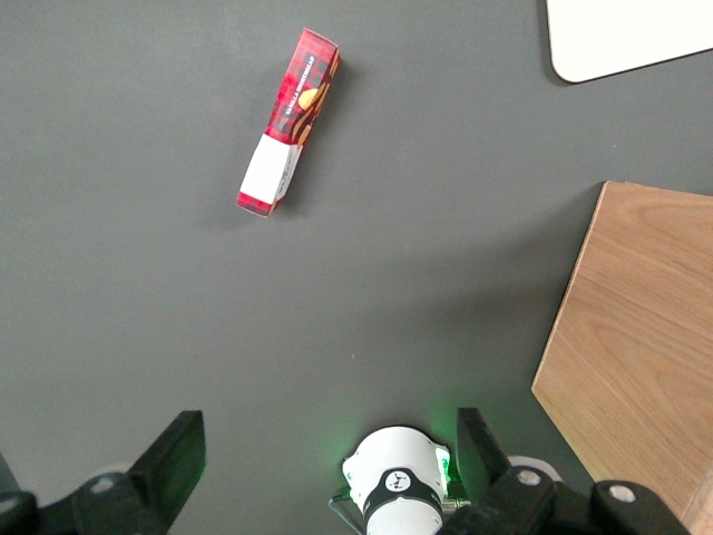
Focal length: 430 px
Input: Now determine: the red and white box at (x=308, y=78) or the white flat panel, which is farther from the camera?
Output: the white flat panel
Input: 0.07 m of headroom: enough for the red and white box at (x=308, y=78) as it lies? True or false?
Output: false
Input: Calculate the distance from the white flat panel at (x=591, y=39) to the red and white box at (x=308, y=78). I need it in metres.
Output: approximately 0.375 m
